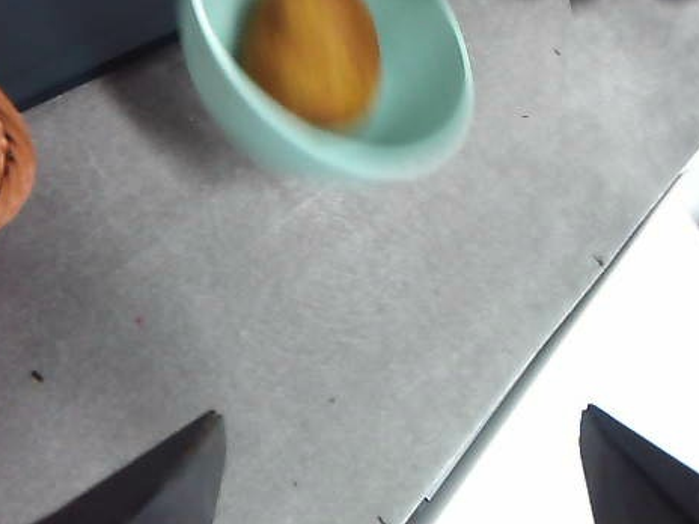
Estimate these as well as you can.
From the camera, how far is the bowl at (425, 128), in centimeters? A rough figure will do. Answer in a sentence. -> The camera is separated from the bowl at (425, 128) by 32 cm.
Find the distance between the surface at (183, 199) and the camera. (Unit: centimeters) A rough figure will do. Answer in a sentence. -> The surface at (183, 199) has a depth from the camera of 33 cm.
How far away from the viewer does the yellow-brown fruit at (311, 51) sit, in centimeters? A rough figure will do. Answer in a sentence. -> The yellow-brown fruit at (311, 51) appears at a camera distance of 30 cm.
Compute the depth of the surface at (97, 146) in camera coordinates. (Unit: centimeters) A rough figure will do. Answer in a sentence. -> The distance from the camera to the surface at (97, 146) is 32 cm.
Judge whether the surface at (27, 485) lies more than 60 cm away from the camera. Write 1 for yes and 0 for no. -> 0
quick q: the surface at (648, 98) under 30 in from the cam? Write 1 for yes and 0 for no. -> 1
